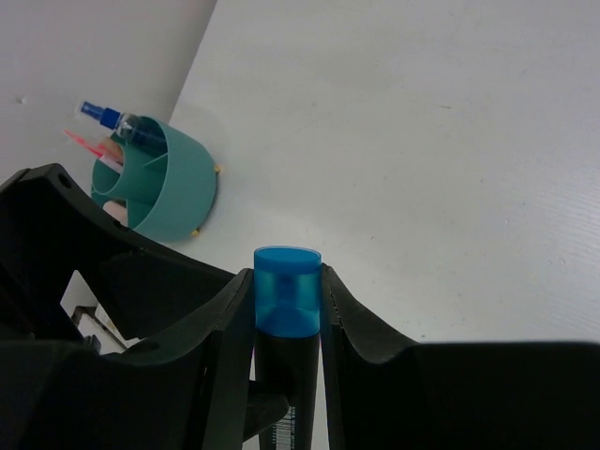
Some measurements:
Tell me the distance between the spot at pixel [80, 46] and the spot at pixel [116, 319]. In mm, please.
~446mm
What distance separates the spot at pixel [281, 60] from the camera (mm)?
The spot at pixel [281, 60] sits about 469mm away.
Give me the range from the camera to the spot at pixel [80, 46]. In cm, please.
Estimated at 47.8cm.
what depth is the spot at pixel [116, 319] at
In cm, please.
Its depth is about 19.3cm.
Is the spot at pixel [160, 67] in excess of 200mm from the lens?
yes
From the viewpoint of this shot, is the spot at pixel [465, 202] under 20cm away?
no
